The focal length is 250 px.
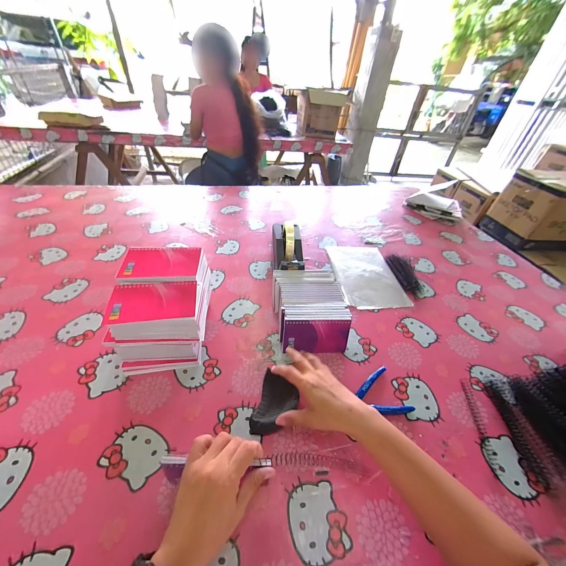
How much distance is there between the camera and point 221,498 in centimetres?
24.8

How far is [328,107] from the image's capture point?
5.986 feet

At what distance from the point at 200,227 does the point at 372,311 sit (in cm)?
59.8

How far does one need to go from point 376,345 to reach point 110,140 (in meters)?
2.052

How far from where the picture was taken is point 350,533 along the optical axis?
0.319m

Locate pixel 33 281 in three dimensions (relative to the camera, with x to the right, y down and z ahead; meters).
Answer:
(-0.587, -0.004, 0.584)

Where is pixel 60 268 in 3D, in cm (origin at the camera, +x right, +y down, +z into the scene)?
(-56.5, -3.8, 62.9)

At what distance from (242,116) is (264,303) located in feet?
4.336

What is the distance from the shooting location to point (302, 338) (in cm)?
49.0

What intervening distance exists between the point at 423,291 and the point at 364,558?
1.794 feet

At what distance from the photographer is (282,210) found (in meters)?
0.974

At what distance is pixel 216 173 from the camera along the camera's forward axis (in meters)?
1.638

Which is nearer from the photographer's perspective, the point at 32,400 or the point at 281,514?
the point at 281,514

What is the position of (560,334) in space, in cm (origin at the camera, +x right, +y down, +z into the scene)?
(65.4, 12.1, 58.6)

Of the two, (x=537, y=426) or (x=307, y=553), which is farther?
(x=537, y=426)

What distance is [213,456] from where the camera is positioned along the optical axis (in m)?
0.280

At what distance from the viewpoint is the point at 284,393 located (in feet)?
1.401

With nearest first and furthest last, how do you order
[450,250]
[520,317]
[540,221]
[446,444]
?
1. [446,444]
2. [520,317]
3. [450,250]
4. [540,221]

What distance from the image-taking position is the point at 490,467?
0.383 meters

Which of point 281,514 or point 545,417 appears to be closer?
point 281,514

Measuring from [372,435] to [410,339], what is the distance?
0.983 ft

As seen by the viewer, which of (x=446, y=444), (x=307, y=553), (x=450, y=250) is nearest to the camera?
(x=307, y=553)

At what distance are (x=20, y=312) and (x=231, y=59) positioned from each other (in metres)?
1.417
